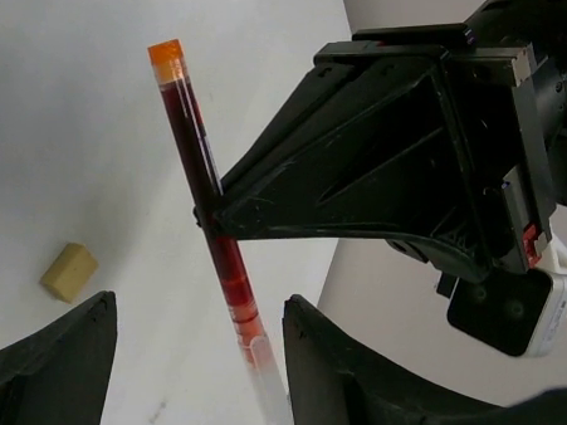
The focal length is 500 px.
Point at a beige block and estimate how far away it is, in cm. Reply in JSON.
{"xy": [73, 268], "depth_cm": 30.7}
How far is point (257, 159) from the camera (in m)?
0.16
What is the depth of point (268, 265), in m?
0.58
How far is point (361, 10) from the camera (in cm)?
70.5
